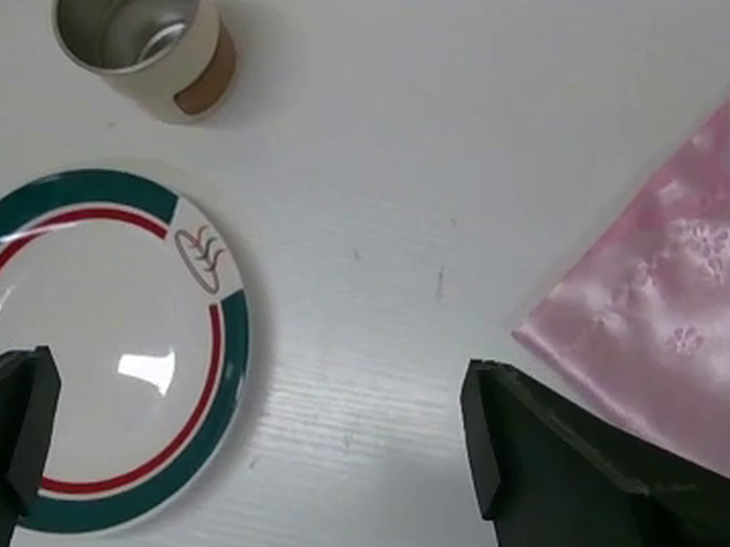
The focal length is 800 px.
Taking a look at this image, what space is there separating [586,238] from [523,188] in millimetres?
40

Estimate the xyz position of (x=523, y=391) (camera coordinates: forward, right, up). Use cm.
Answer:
(12.7, 2.5, -1.8)

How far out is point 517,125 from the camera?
41.7cm

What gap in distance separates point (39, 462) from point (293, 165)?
12.01 inches

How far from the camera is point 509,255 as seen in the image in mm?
407

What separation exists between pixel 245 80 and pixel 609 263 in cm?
21.9

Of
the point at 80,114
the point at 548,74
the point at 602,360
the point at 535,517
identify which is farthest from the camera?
the point at 80,114

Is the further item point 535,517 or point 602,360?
point 602,360

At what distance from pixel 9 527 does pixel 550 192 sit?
328 millimetres

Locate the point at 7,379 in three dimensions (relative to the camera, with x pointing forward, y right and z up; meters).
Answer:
(0.129, -0.060, -0.018)

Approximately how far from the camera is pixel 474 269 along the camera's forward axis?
408 millimetres

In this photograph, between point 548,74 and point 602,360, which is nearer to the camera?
point 602,360

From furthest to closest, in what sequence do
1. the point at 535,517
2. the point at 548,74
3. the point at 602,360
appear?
the point at 548,74 > the point at 602,360 > the point at 535,517

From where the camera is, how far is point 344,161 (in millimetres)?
430

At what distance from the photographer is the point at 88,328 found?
43.2cm

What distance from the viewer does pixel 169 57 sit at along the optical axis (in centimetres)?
38.6

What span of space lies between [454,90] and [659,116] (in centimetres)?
10.1

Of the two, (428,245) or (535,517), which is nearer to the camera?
(535,517)

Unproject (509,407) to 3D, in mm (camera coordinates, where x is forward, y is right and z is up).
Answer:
(132, 23, -22)

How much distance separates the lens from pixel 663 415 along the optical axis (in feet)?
1.24

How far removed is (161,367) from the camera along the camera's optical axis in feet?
1.38

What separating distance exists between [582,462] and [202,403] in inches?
13.00

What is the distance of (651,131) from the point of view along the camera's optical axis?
405mm
